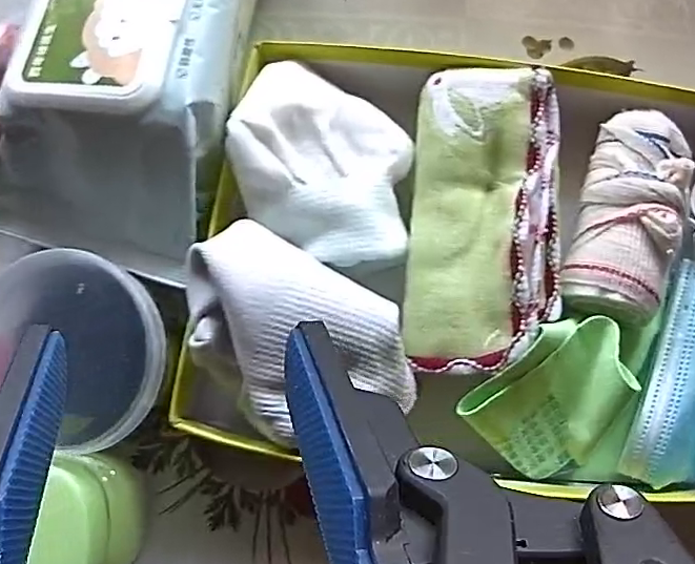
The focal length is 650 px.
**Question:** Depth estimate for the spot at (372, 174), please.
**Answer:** About 9.2 inches from the camera.

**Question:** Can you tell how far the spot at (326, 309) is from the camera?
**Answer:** I'd estimate 8.1 inches.

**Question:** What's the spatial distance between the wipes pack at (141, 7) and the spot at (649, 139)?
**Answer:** Best guess: 7.8 inches.

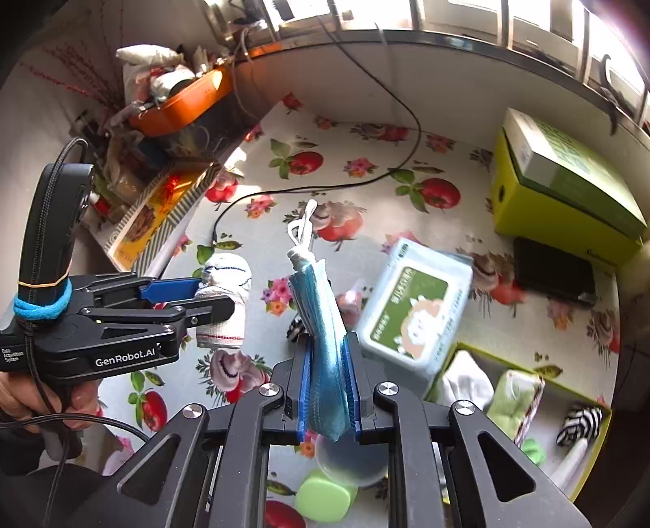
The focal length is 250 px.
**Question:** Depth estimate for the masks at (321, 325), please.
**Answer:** About 4.4 inches from the camera.

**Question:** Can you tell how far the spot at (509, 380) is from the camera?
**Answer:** I'd estimate 7.2 inches.

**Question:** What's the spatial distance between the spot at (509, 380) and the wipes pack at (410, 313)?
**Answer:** Best guess: 5.2 inches.

